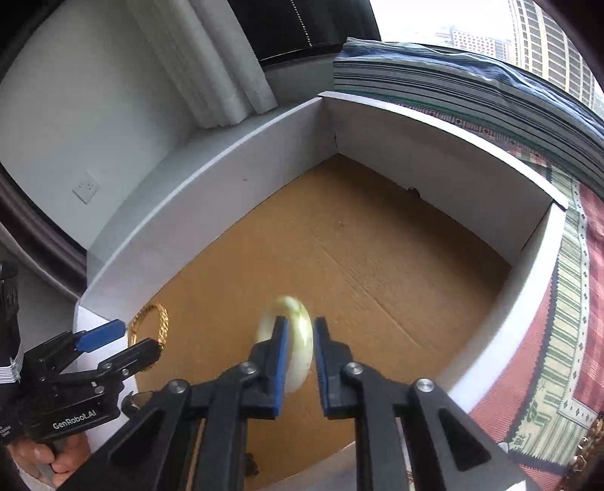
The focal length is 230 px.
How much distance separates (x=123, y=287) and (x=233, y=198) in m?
0.210

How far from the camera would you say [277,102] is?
1.914 ft

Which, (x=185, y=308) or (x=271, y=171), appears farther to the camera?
(x=271, y=171)

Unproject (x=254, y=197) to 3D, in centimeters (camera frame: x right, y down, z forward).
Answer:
(-6.2, -8.9, 31.3)

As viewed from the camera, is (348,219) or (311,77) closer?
(348,219)

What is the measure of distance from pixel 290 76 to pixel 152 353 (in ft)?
2.178

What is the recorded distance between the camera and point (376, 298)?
7.97 inches

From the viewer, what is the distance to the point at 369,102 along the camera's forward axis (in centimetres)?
20.7

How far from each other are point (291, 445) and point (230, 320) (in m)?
0.145

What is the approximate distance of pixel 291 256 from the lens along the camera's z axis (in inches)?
10.20

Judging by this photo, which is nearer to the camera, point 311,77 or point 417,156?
point 417,156

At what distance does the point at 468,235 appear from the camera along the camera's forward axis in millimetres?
197

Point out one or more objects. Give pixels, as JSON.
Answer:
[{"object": "box", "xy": [529, 272]}, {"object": "blurred jade bangle", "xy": [298, 332]}, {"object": "gold bangle", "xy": [149, 324]}]

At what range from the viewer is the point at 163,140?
0.680m

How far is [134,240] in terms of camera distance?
0.785 feet

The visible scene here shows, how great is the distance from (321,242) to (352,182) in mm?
100

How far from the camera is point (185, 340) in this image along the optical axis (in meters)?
0.246

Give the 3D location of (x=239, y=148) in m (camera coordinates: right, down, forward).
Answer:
(-0.071, -0.137, 0.251)
